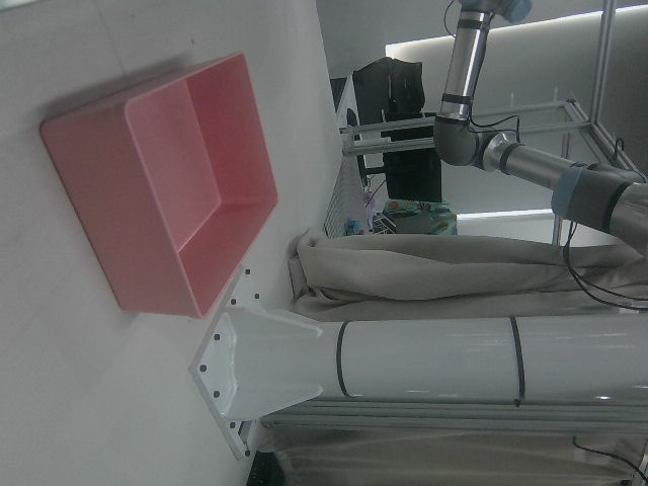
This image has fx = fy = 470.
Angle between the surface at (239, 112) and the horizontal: 89°
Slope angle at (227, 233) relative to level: 89°
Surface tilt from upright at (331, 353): 2°
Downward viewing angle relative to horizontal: 14°
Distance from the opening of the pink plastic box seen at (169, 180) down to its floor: 9.7 cm
